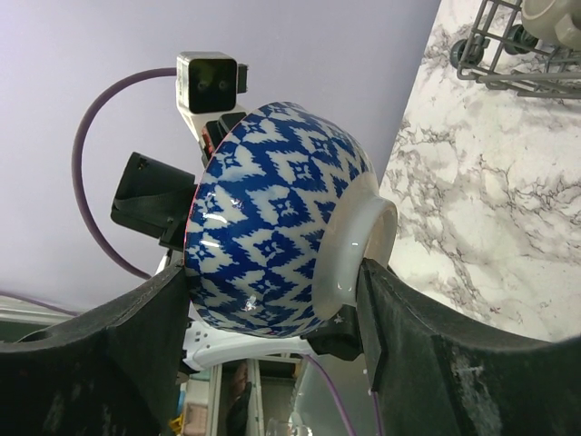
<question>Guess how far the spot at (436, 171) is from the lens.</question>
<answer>The camera sees the spot at (436, 171) at a depth of 52.2 centimeters.</answer>
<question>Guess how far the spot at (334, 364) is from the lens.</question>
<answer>The camera sees the spot at (334, 364) at a depth of 74.6 centimeters.</answer>
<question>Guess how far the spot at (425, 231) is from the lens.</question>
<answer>The camera sees the spot at (425, 231) at a depth of 52.5 centimeters.</answer>
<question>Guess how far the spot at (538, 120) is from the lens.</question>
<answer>The camera sees the spot at (538, 120) at a depth of 36.0 centimeters.</answer>
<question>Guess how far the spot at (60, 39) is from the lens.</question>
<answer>The camera sees the spot at (60, 39) at a depth of 57.6 centimeters.</answer>
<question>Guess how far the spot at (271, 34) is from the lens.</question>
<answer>The camera sees the spot at (271, 34) at a depth of 62.4 centimeters.</answer>
